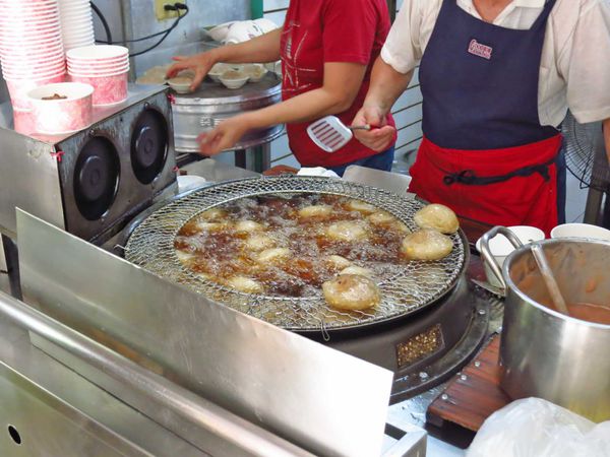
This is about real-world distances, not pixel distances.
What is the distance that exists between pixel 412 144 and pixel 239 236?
16.6ft

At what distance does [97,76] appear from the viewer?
5.23 ft

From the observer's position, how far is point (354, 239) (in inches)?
65.7

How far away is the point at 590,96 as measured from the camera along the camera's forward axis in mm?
2041

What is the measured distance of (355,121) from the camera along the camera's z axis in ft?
7.40

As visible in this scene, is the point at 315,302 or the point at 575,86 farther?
the point at 575,86

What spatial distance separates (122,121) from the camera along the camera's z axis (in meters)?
1.61

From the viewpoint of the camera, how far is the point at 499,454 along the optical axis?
99 centimetres

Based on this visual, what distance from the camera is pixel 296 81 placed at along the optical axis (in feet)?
9.66

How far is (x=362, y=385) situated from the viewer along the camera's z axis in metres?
0.89

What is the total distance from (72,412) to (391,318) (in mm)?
686

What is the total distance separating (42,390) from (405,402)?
0.77m

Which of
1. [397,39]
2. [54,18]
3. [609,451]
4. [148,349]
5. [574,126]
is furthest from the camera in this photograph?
[574,126]

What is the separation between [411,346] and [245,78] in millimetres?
2271

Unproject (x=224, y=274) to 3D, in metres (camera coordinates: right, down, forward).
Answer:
(-0.19, 0.11, 1.50)

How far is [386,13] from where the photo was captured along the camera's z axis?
2.82 metres

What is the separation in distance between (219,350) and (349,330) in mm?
306

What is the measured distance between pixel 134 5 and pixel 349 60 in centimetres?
150

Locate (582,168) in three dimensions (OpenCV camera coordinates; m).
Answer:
(1.32, -0.29, 3.07)

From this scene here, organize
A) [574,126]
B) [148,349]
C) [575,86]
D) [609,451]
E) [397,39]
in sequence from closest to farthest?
[609,451] < [148,349] < [575,86] < [397,39] < [574,126]

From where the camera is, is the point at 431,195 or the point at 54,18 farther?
the point at 431,195

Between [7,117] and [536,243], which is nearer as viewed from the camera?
[536,243]

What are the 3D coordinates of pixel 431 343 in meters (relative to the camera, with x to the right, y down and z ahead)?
(0.27, 0.25, 1.37)
